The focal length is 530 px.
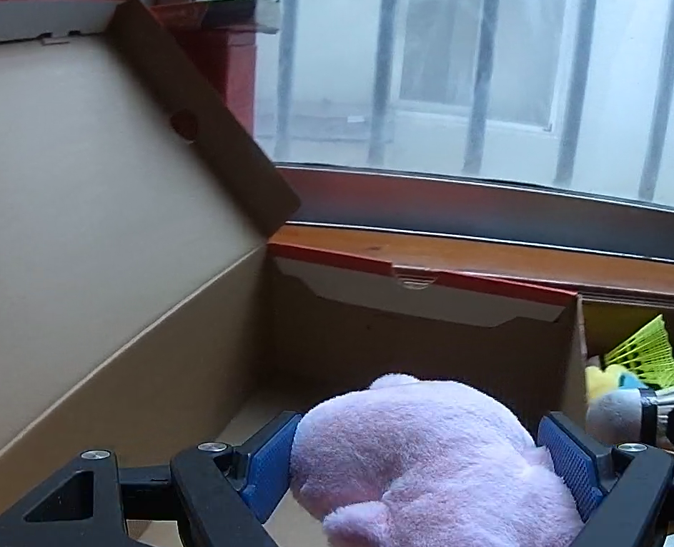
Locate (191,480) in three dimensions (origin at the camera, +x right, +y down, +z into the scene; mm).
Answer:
(-28, 38, 91)

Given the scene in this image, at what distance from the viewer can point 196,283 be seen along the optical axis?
33.2 cm

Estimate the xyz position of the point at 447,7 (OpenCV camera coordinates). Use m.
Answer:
(0.118, -0.312, 0.560)

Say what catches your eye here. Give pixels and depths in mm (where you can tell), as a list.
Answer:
- red cardboard box [428,287]: 376 mm
- window sill [664,276]
- pink plush toy [435,483]: 113 mm
- raised lid [21,148]: 272 mm

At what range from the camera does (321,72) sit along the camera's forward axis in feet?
2.02

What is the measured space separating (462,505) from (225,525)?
54 millimetres

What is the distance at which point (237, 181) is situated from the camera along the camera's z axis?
0.41 metres

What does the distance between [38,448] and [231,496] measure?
0.565 ft

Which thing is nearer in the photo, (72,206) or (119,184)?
(72,206)

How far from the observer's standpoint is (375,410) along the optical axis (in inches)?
5.31

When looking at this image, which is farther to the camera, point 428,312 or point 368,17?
point 368,17

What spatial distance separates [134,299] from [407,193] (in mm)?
331

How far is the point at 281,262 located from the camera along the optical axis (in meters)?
0.41

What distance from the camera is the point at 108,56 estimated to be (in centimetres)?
37.7

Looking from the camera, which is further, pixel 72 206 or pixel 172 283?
pixel 172 283

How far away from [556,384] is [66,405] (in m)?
0.31

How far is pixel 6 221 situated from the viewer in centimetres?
24.3

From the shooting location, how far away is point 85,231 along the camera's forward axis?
28.5cm
